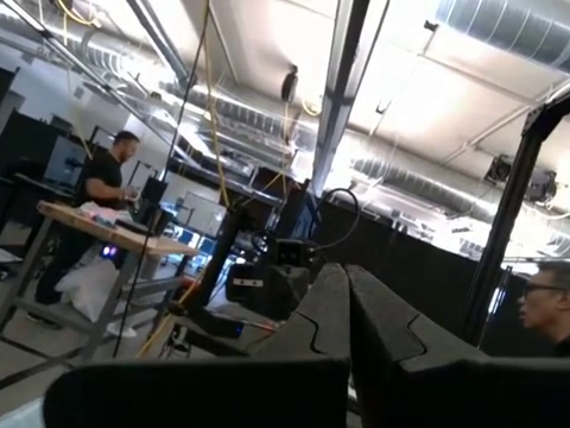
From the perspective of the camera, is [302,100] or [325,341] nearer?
[325,341]

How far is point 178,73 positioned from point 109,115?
117.6cm

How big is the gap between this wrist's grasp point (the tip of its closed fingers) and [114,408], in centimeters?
8.0

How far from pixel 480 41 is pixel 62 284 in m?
3.02

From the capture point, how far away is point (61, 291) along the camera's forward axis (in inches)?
108.80

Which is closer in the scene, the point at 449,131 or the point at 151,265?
the point at 151,265

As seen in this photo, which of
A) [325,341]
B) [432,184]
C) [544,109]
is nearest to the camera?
[325,341]

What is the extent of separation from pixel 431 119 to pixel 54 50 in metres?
4.31

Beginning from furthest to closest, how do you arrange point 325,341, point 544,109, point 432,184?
point 432,184, point 544,109, point 325,341

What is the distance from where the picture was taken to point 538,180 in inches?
139.16

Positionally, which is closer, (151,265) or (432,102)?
(151,265)

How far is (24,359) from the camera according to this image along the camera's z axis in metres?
2.65

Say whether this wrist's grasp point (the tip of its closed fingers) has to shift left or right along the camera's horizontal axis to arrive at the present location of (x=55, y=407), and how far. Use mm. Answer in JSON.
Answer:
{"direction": "left", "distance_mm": 40}

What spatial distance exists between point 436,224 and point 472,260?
220.6 centimetres

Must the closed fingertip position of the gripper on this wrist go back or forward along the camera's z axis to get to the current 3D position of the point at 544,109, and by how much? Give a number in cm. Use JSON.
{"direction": "forward", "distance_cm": 65.0}

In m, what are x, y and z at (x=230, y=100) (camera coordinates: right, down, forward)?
(-0.659, -1.406, 4.855)

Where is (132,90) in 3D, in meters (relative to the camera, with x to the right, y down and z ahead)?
(-1.921, -1.557, 5.040)

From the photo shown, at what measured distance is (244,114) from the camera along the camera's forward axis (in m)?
5.02

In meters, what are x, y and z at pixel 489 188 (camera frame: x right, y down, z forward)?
(2.378, -0.297, 4.281)

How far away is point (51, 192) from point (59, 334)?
1.39 m

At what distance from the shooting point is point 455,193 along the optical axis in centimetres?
429.5

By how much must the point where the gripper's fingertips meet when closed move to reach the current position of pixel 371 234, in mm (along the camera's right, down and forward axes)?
(601, 129, 2613)

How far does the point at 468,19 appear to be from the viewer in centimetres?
185.6

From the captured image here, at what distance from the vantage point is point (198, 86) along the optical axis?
4854 mm

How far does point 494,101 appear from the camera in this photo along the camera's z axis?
3.03 meters

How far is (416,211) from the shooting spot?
15.542ft

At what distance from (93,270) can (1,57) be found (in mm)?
3478
